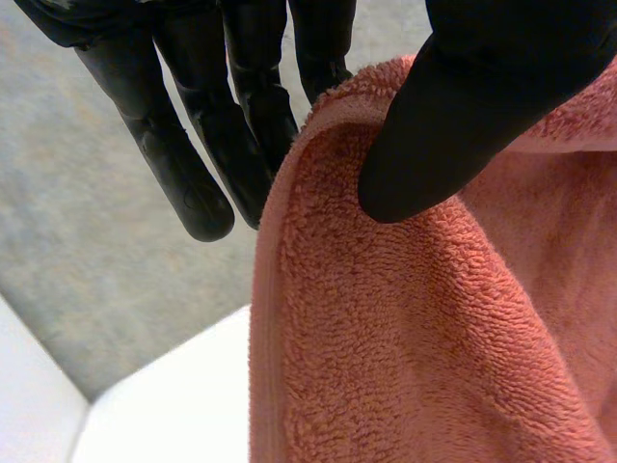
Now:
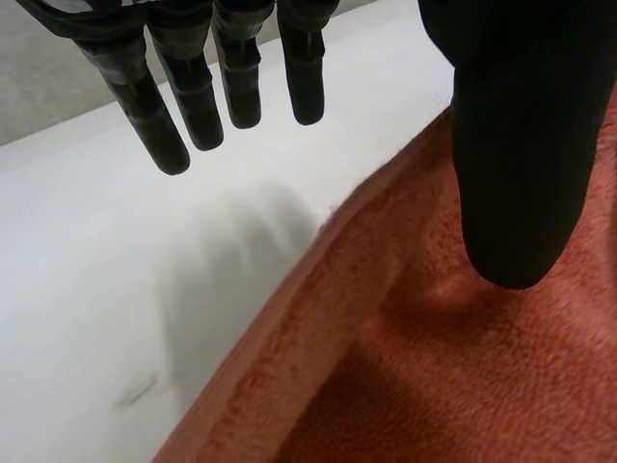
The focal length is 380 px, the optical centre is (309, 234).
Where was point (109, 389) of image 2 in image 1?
out of view
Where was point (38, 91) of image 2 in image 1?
[160, 327]
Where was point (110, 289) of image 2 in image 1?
out of view
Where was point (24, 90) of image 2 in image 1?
[150, 328]
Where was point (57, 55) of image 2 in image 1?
[175, 298]
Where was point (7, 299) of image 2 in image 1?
out of view
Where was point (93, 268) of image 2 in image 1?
out of view
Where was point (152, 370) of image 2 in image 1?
out of view
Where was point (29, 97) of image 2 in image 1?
[153, 333]
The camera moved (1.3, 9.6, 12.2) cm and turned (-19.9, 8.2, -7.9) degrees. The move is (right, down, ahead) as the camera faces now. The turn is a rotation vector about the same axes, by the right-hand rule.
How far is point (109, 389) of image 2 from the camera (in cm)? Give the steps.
In image 1: out of view, so can't triangulate
Depth: about 20.7 cm
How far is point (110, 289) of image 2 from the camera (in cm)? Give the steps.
In image 1: out of view, so can't triangulate
Depth: about 25.8 cm
